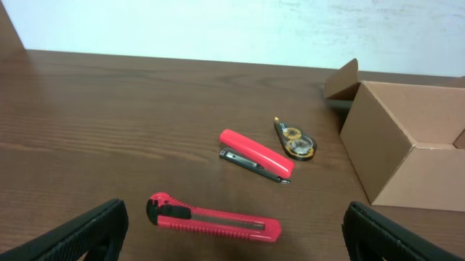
Question: how far till the fingertips are even with the red box cutter seen at (171, 214)
Answer in a sentence.
Answer: Projected onto the approach axis, the distance from the fingertips to the red box cutter seen at (171, 214) comes to 4.4 in.

Question: Would the gripper have to move left or right to meet the red box cutter seen at (171, 214)? Answer in a sentence.
Answer: With respect to the fingers, the red box cutter seen at (171, 214) is located on the left.

